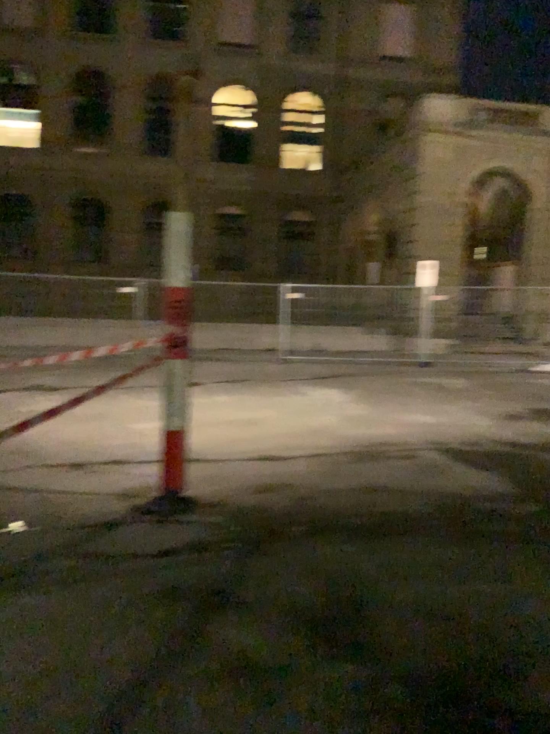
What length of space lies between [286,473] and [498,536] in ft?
5.88

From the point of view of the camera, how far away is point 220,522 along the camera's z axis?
153 inches

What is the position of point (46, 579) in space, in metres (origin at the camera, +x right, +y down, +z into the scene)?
(-1.13, 1.09, 3.02)

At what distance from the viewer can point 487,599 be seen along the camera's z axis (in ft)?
9.39

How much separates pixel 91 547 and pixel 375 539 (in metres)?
1.63

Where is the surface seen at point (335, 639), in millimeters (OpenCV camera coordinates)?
(252, 1154, 2514)

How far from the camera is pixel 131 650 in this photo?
7.91 ft

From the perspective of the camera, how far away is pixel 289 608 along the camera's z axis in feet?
9.08

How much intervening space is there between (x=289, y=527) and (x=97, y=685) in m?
1.77

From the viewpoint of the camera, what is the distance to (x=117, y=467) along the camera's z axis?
4.97 meters

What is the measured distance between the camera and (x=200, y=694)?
215 cm

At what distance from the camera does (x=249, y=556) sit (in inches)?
131

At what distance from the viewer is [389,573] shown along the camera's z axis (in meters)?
3.13

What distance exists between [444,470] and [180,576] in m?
2.65

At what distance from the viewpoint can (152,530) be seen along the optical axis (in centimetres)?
369

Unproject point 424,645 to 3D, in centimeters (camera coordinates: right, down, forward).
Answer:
(61, 116, 247)

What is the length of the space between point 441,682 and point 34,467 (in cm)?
362
